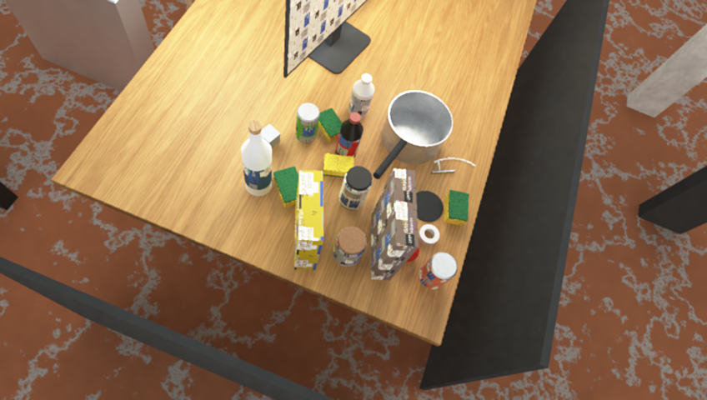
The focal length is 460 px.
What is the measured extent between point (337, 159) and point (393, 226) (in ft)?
1.274

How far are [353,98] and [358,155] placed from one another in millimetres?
175

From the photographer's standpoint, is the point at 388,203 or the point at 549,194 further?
the point at 549,194

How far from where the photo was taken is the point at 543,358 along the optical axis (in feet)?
3.378

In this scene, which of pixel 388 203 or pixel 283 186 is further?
pixel 283 186

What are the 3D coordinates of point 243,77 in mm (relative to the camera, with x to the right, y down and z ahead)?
(-353, -393, 1487)

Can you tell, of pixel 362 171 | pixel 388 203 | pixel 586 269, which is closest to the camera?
pixel 388 203

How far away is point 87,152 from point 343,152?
71.9 centimetres

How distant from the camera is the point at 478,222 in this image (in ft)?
6.588

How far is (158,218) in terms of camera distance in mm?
1248

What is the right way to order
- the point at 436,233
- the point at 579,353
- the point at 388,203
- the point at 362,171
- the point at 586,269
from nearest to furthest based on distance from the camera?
the point at 388,203 < the point at 362,171 < the point at 436,233 < the point at 579,353 < the point at 586,269

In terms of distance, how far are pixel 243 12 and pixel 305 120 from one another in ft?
1.870

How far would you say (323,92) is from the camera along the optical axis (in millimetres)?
1511

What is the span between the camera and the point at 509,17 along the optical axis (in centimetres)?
180.7

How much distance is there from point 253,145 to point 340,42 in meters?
0.669

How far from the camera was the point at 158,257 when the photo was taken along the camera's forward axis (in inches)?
75.84

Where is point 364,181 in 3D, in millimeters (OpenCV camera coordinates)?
(30, -50, 1233)

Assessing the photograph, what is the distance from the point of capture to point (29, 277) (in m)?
1.006

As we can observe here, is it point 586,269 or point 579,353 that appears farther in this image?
point 586,269

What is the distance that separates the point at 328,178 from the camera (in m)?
1.380

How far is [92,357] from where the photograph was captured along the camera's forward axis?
5.681 ft

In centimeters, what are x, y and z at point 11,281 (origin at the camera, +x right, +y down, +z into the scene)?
(-133.3, 31.7, 179.9)

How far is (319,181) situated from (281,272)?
0.294 m
